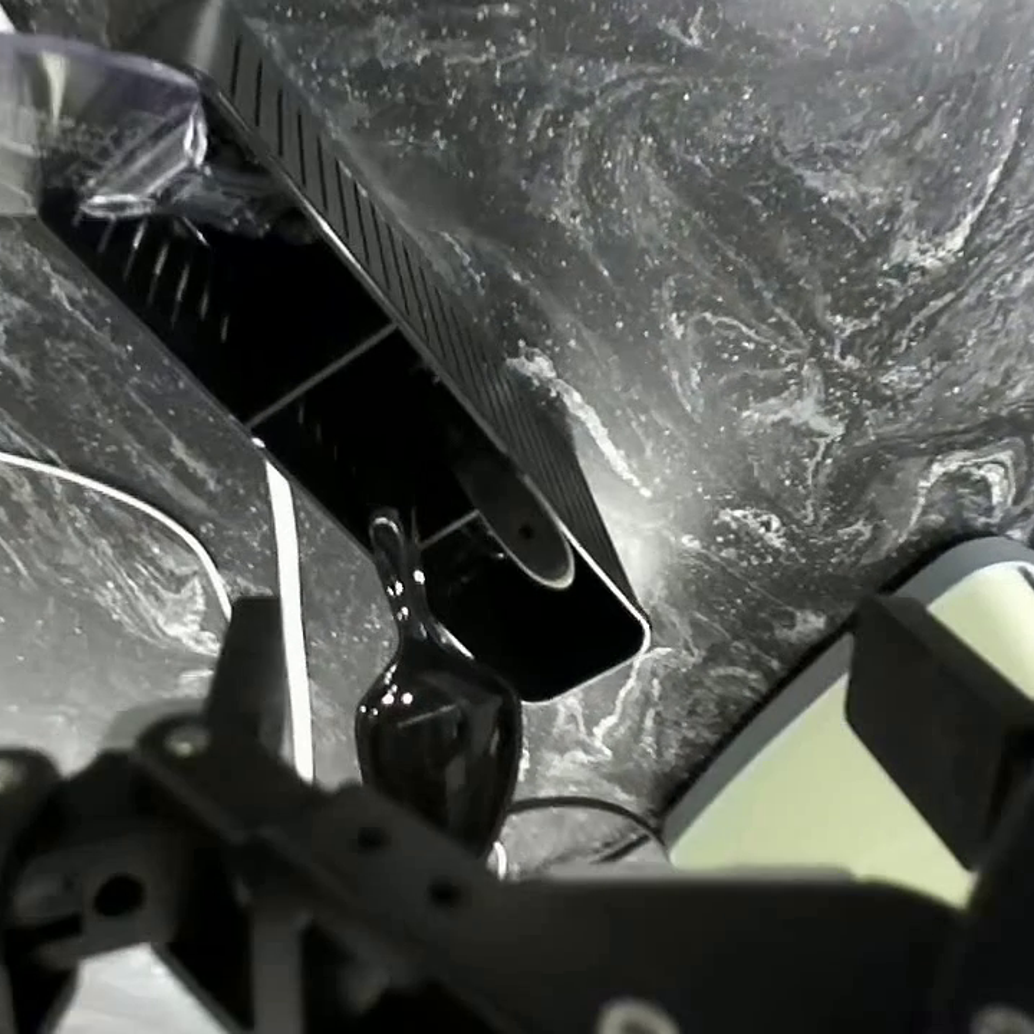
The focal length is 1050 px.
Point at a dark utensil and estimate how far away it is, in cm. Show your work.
Position in the image: (437, 708)
Endpoints: (378, 678), (511, 688)
Span in the image = √((511 − 378)² + (688 − 678)²) = 133 px
Physical span ≈ 4.5 cm
Distance from the camera = focal length × physical span / span in the image = 1050 × 4.5 / 133 = 35.5 cm
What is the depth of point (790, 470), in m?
0.476
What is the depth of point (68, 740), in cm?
58.3
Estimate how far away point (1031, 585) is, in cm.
47.2
